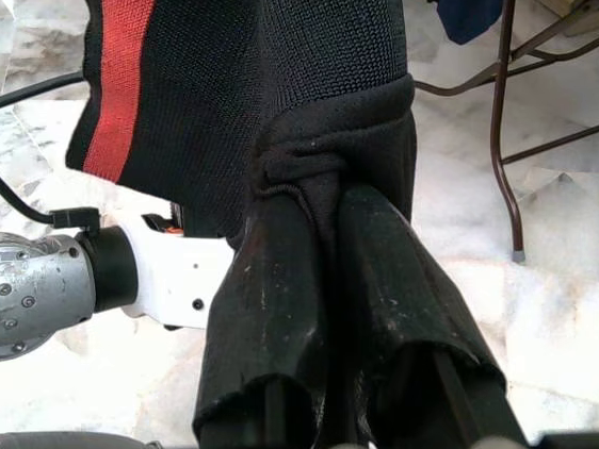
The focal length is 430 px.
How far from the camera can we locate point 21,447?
0.29m

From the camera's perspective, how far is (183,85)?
0.12 m

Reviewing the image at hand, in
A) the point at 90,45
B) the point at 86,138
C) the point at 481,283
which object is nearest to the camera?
the point at 90,45

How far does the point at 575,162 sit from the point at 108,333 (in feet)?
3.92

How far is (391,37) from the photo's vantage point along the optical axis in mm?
87

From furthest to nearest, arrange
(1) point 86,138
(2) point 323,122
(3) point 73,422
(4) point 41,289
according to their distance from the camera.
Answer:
1. (3) point 73,422
2. (4) point 41,289
3. (1) point 86,138
4. (2) point 323,122

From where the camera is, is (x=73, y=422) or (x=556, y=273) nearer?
(x=73, y=422)

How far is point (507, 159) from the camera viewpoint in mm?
979

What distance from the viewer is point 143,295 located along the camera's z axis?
0.941 feet

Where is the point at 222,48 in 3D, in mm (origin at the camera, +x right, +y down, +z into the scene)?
(-20, -47, 113)

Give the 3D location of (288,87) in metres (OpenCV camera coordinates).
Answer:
(-0.002, -0.031, 0.096)

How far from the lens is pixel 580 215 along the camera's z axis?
3.394 ft

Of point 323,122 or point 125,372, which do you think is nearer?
point 323,122

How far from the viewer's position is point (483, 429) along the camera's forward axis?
0.217 feet

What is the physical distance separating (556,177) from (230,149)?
1177 mm

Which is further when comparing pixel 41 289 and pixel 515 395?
pixel 515 395

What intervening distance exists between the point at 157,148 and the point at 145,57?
0.108 ft

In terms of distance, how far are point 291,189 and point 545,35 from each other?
94.8cm

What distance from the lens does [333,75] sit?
8.9cm

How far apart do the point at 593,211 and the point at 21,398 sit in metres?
1.32

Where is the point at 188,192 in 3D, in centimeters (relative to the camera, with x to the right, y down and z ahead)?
(-3.9, -1.2, 15.0)

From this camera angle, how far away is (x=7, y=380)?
33.15 inches

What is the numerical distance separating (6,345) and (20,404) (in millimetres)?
747
